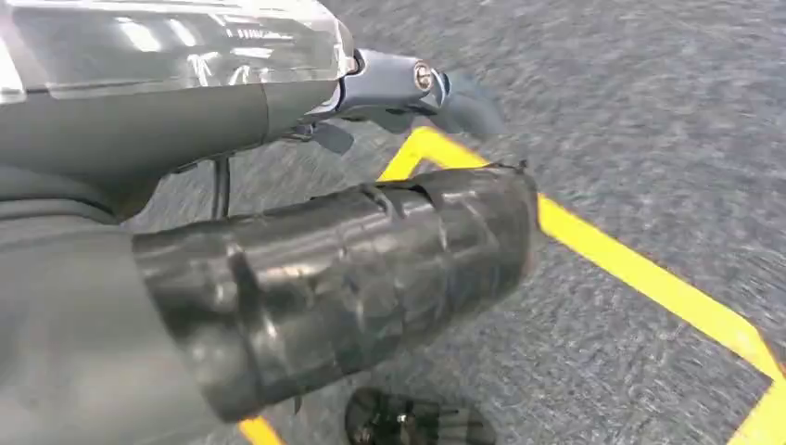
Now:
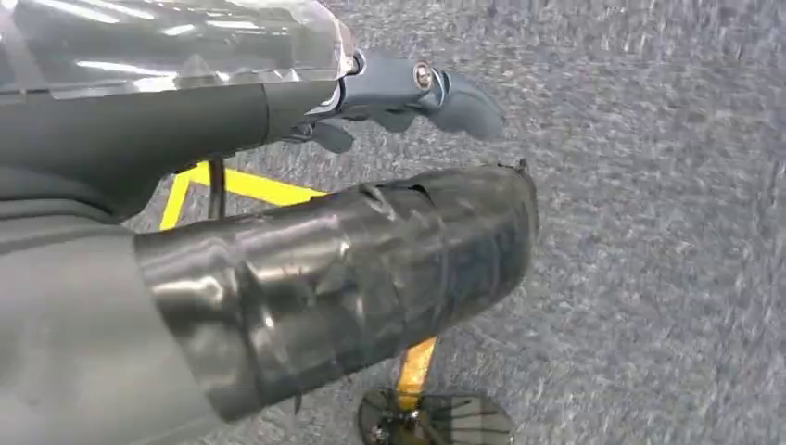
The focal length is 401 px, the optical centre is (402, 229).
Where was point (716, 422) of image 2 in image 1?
out of view
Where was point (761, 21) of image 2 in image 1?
out of view
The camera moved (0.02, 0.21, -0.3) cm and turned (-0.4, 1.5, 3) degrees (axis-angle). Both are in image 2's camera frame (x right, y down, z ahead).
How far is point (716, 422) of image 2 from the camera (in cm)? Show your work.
Same point in image 1: out of view, so can't triangulate
Depth ≈ 15.6 cm
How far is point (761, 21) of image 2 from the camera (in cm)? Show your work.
Same point in image 1: out of view, so can't triangulate
Depth ≈ 14.8 cm
